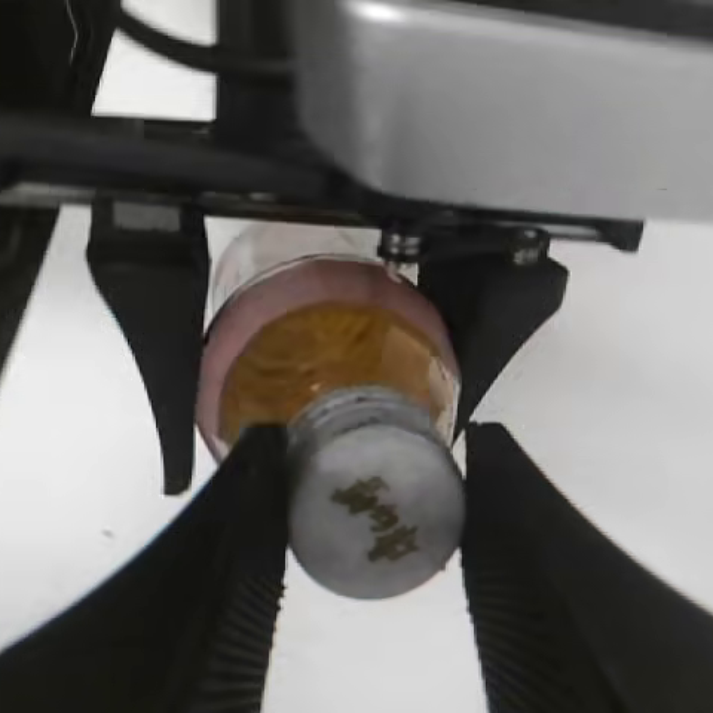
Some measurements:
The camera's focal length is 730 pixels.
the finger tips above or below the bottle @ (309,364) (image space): below
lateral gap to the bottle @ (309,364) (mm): 13 left
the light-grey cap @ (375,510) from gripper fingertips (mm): 14
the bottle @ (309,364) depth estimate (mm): 145
